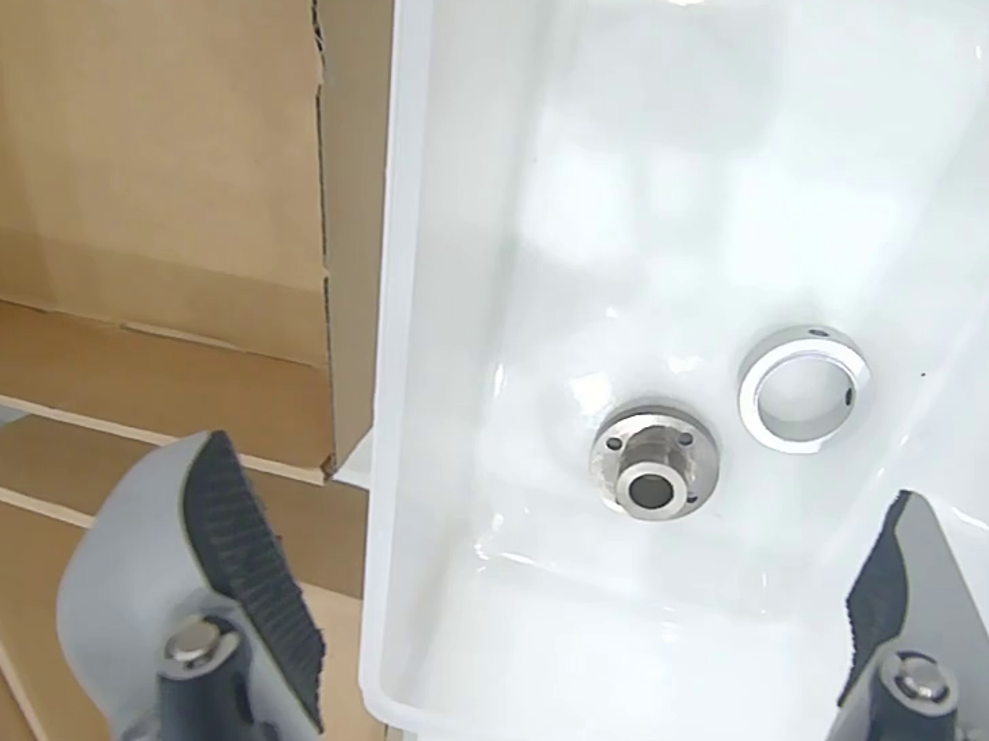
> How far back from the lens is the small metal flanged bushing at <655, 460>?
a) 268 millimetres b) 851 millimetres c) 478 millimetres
a
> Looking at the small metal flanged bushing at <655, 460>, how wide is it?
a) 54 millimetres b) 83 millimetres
a
